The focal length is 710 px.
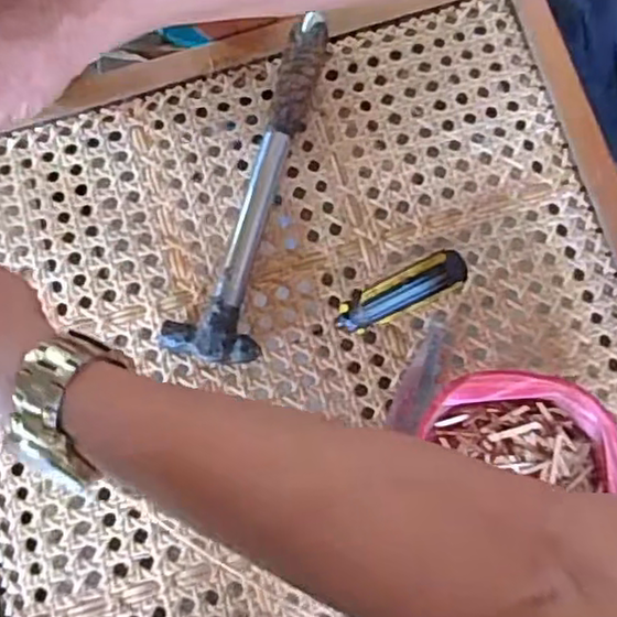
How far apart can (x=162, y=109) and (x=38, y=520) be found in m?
0.275

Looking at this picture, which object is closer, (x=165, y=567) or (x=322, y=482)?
(x=322, y=482)

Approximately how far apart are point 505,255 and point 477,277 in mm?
24

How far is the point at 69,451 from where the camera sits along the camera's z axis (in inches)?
11.87

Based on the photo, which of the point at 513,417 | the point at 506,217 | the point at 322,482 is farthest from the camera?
the point at 506,217

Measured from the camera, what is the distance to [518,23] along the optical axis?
0.485 metres

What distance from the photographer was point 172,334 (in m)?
0.437

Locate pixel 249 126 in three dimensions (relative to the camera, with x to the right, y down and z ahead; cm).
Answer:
(-4.0, -12.3, 47.8)

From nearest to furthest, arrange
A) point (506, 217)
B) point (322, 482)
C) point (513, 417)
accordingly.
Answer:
point (322, 482) → point (513, 417) → point (506, 217)

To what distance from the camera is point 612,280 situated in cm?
44.6

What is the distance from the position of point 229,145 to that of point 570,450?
288 mm

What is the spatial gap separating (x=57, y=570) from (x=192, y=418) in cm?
20.2

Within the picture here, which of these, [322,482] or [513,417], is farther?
[513,417]

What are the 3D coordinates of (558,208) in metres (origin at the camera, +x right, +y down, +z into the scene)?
(0.163, -0.065, 0.458)

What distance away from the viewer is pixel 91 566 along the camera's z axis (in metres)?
0.419

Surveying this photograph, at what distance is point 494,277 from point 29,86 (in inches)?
11.33

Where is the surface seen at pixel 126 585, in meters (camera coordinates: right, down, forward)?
(-0.106, 0.162, 0.416)

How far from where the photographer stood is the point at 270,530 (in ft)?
0.875

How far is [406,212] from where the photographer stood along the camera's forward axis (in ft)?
1.512

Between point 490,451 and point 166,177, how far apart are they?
27.0 centimetres

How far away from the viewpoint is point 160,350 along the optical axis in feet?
1.469

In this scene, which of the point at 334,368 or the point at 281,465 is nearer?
the point at 281,465

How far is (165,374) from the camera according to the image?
1.462 ft
